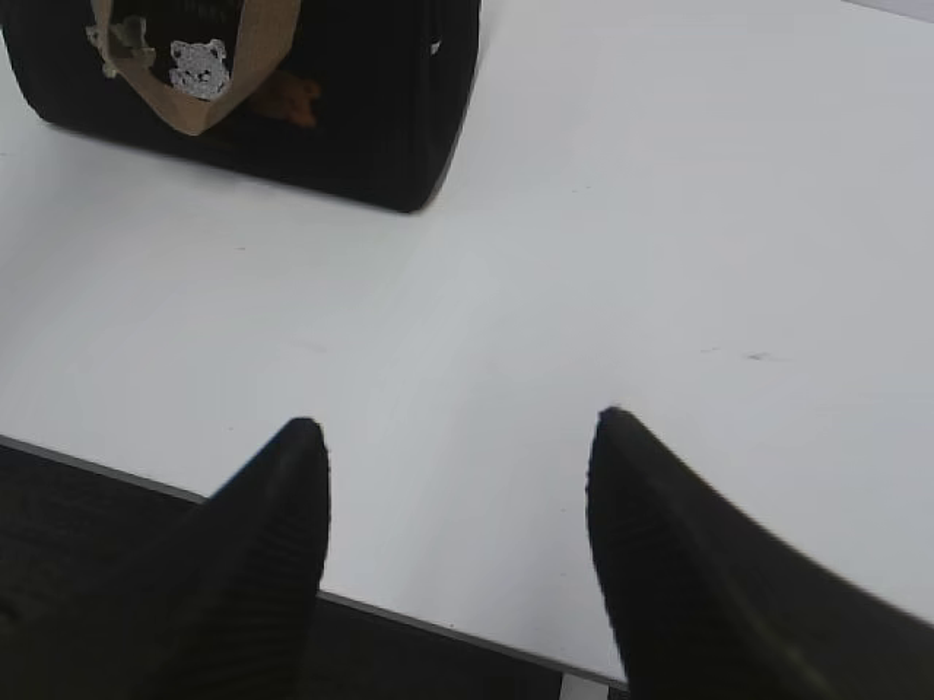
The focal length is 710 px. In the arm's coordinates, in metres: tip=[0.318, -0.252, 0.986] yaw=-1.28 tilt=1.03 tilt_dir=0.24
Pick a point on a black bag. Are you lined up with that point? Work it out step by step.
Black bag: at (352, 102)
Going straight down, the gripper lands at: (414, 676)
Offset right in the picture ~ -0.041 m
Offset up in the picture ~ 0.258 m
Picture right, in the arm's axes = (cos(yaw), sin(yaw)) = (cos(-1.28), sin(-1.28)) = (0.287, -0.958)
Picture up, in the arm's axes = (-sin(yaw), cos(yaw)) = (0.958, 0.287)
Move = offset right * picture right + offset up * picture up = -0.041 * (0.287, -0.958) + 0.258 * (0.958, 0.287) = (0.235, 0.113) m
Target = tip + move = (0.318, -0.252) + (0.235, 0.113) = (0.553, -0.139) m
Distance to move = sqrt(0.235**2 + 0.113**2) = 0.261 m
Lined up (within 0.02 m)? 0.261 >= 0.02, so no
